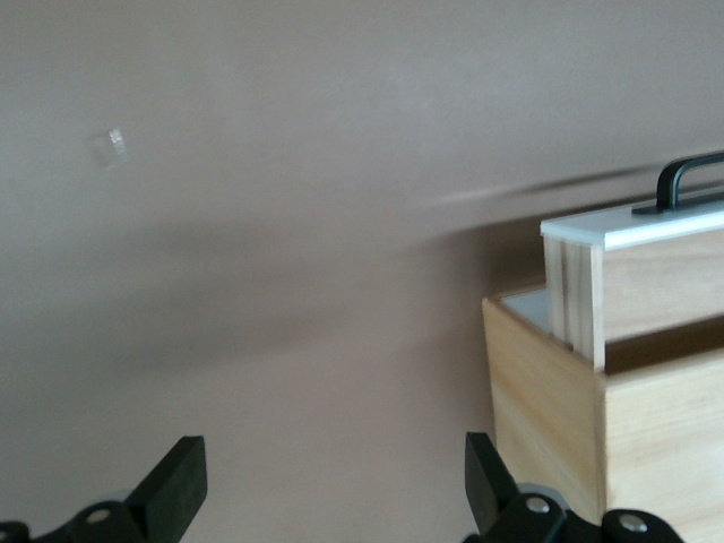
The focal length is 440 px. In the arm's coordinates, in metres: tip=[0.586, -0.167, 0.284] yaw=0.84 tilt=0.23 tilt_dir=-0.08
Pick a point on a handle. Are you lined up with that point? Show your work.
Handle: at (668, 189)
Where the gripper would land: (314, 262)
Error right in the image ~ 0.266 m
Error up in the image ~ 0.076 m
Image right, in the arm's axes = (cos(yaw), sin(yaw)) = (cos(0.84), sin(0.84)) = (0.667, 0.745)
Image up, in the arm's axes = (-sin(yaw), cos(yaw)) = (-0.745, 0.667)
Move = error right * image right + error up * image up = 0.266 * (0.667, 0.745) + 0.076 * (-0.745, 0.667) = (0.121, 0.249) m
Goal = tip + move = (0.586, -0.167) + (0.121, 0.249) = (0.707, 0.082) m
Length of the move = sqrt(0.121**2 + 0.249**2) = 0.277 m
Lined up (within 0.02 m)? 0.277 >= 0.02, so no
